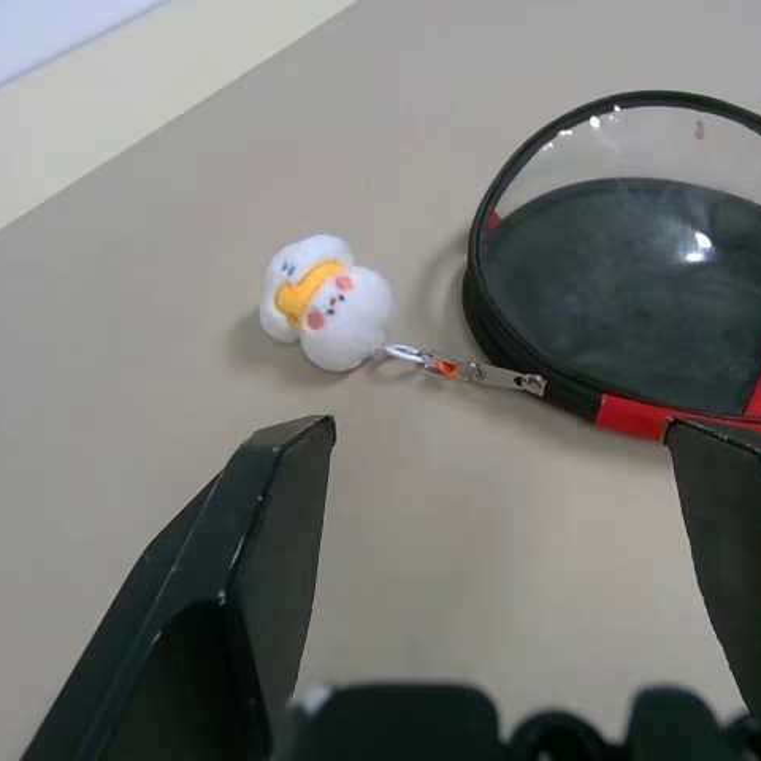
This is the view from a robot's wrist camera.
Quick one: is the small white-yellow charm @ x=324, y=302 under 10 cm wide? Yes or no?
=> Yes.
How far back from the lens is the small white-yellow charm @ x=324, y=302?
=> Approx. 24.3 cm.
